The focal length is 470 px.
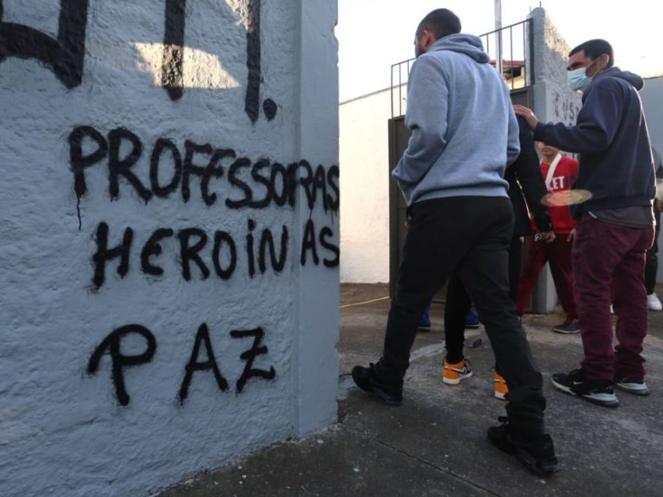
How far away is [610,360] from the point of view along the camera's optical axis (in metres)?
2.52

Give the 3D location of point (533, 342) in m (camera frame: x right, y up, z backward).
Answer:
(1.59, -0.75, -3.77)

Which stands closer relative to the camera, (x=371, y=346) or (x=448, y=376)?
(x=448, y=376)

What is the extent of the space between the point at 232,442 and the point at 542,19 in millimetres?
5170

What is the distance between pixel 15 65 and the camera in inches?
53.0

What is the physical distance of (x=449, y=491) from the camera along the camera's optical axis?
5.71 feet

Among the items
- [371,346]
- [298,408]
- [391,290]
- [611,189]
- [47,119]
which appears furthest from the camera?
[391,290]

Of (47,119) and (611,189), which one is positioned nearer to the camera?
(47,119)

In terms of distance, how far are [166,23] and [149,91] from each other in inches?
10.3

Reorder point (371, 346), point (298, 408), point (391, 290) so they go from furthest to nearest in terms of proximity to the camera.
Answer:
point (391, 290) > point (371, 346) > point (298, 408)

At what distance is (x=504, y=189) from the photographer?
2086 mm

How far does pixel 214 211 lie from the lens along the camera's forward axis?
179cm

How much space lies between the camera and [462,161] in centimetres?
202

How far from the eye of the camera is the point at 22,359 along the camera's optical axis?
137 centimetres

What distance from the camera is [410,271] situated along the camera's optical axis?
7.08 ft

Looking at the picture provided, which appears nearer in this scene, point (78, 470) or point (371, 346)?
point (78, 470)

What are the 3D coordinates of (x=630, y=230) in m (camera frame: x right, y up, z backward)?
(1.61, 0.10, -2.59)

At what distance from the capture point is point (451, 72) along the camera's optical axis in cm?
207

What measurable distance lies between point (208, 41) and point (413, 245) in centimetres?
120

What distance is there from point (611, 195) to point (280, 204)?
5.92 feet

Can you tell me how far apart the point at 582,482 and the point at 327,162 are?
164 centimetres

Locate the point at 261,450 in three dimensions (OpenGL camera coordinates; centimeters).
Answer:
(-30, -85, -197)

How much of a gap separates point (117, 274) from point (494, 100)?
173cm
